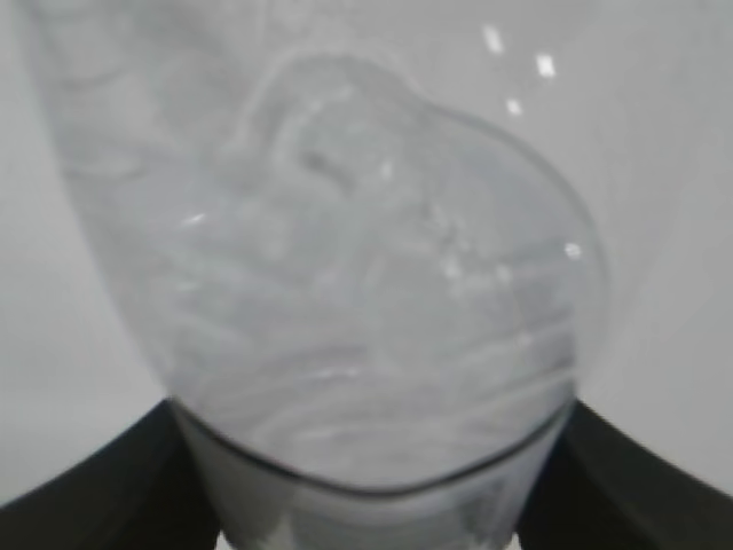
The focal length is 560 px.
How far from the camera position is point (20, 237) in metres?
0.369

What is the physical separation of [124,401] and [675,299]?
0.355m

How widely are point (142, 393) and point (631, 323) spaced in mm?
326

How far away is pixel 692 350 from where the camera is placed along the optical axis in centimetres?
32.5

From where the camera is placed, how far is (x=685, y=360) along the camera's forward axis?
12.80 inches

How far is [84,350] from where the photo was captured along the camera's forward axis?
37.2 cm

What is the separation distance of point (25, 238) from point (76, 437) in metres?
0.135

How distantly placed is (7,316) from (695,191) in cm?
42.0

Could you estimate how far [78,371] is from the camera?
1.183 ft

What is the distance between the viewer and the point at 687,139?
35.4 cm

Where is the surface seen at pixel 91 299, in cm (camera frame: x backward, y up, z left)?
(-39.6, -3.2, 19.5)

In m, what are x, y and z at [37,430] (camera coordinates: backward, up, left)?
(-0.319, -0.099, 0.187)

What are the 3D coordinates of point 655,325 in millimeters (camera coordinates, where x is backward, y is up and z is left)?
(-336, -43, -170)

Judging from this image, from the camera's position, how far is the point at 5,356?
323 millimetres

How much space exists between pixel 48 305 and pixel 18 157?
0.111m

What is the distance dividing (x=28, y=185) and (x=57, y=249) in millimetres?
50

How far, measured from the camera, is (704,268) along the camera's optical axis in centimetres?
33.2

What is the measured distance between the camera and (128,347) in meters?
0.403
